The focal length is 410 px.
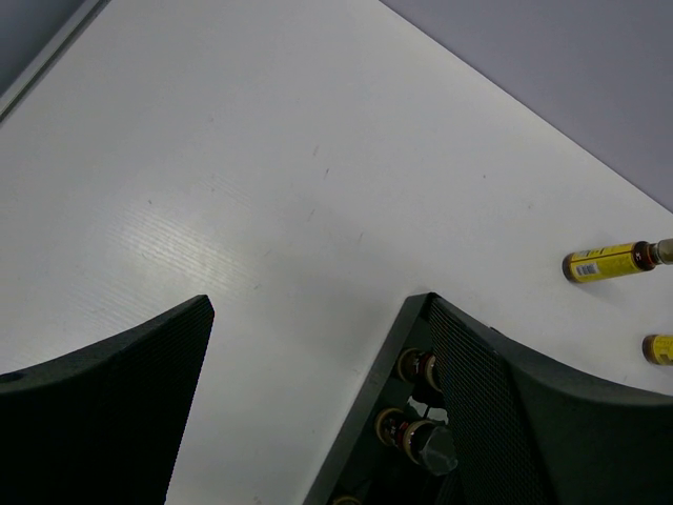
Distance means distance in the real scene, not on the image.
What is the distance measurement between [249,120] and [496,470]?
0.449 meters

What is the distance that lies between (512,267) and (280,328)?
0.318m

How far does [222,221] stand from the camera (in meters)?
0.438

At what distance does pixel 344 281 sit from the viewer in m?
0.468

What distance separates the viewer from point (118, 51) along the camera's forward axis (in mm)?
438

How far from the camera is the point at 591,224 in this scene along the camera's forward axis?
1.971 ft

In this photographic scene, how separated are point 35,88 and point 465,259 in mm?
510

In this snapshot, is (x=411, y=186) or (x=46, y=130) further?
(x=411, y=186)

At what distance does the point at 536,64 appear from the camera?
0.546 metres

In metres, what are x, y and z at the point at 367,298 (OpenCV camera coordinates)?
(0.038, 0.049, 0.473)

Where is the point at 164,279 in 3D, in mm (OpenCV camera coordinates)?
(-171, 24, 411)

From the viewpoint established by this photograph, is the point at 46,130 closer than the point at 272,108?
Yes

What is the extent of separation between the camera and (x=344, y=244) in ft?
1.561

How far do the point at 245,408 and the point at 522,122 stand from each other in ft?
1.747

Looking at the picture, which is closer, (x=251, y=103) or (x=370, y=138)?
(x=251, y=103)

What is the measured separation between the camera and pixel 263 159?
0.464 metres

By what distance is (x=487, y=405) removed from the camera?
93mm

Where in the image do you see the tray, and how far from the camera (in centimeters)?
[370,404], 41.1 centimeters
